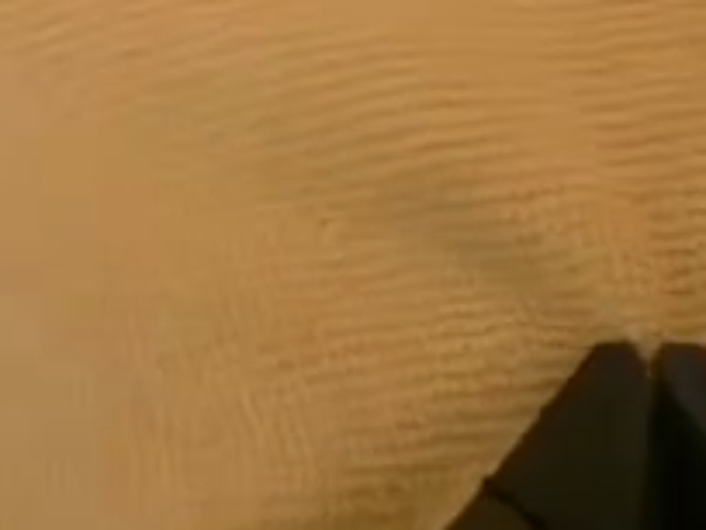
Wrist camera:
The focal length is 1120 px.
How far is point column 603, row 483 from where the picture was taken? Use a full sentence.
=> From where the picture was taken, point column 603, row 483 is about 74mm away.
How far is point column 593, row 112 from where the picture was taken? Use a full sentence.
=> From where the picture was taken, point column 593, row 112 is about 110mm away.
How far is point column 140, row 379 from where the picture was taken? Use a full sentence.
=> From where the picture was taken, point column 140, row 379 is about 117mm away.
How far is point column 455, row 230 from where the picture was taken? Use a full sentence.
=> From where the picture was taken, point column 455, row 230 is about 111mm away.
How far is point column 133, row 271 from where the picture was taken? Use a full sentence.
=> From where the picture was taken, point column 133, row 271 is about 119mm away.
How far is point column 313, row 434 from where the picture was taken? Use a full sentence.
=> From where the picture was taken, point column 313, row 434 is about 112mm away.
